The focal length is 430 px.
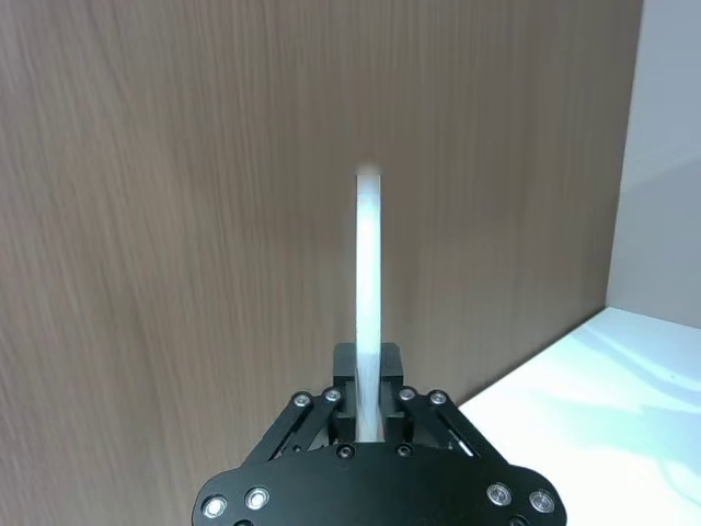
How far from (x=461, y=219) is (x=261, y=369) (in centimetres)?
23.5

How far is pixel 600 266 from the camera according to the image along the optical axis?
693 millimetres

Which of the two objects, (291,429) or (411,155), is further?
(411,155)

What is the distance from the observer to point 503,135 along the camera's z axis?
0.431 metres

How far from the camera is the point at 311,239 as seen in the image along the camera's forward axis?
292 millimetres

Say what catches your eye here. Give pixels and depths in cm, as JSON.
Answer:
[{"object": "straw", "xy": [370, 284], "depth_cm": 17.0}]

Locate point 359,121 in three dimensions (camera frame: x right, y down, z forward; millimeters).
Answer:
(5, -96, 307)

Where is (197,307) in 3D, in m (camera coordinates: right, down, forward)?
(-0.087, 0.029, 0.243)

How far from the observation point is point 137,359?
0.225 m

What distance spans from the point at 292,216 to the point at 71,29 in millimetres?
145

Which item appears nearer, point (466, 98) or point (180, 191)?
point (180, 191)

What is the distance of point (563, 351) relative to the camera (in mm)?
617

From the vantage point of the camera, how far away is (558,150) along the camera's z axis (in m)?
0.513

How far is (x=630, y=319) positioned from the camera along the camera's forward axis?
69.6 cm

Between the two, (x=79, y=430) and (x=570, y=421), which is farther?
(x=570, y=421)

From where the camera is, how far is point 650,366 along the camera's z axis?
0.568 metres

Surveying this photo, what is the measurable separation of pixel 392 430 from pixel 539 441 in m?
0.335

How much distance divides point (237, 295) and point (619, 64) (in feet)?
2.025
